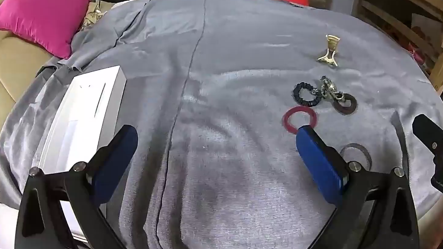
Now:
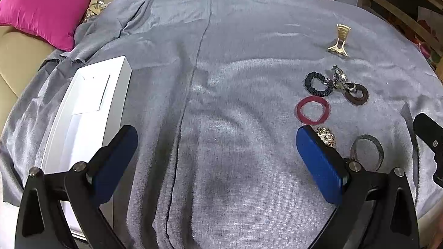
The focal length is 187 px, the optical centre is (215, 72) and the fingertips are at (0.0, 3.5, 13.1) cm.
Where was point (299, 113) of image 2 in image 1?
[286, 123]
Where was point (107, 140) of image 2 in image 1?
[105, 143]
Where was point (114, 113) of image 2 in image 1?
[108, 121]
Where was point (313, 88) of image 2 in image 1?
[301, 98]
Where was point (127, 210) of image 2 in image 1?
[119, 213]
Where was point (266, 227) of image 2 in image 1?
[253, 232]
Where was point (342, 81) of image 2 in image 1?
[330, 91]
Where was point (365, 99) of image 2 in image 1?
[353, 108]
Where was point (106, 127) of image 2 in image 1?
[101, 134]
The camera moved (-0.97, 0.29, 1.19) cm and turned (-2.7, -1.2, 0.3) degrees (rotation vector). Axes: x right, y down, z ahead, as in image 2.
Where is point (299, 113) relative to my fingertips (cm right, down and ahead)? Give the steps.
Same point in image 1: (286, 123)
Lens distortion: small
Corrected for the turn = (286, 123) rotated by (2.7, 1.2, -0.3) degrees = (290, 114)
Disparity in x = 290 - 299 = -9 px, too small to triangulate
Estimated depth ≈ 25.3 cm
Right of the camera ≈ 12.4 cm
Down from the camera ≈ 6.1 cm
Offset = (right, down, depth) - fingertips = (12.4, 6.1, 25.3) - (0.0, 3.5, 13.1) = (12.4, 2.6, 12.2) cm
Would closing now pinch that exact spot? no
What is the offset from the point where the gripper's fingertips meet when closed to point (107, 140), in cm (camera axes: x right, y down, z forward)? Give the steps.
Same point in image 1: (105, 143)
Lens distortion: too large to triangulate
Estimated depth ≈ 22.1 cm
Right of the camera ≈ -15.3 cm
Down from the camera ≈ 9.6 cm
Offset = (right, down, depth) - fingertips = (-15.3, 9.6, 22.1) - (0.0, 3.5, 13.1) = (-15.3, 6.1, 9.0) cm
Would closing now pinch that exact spot? no
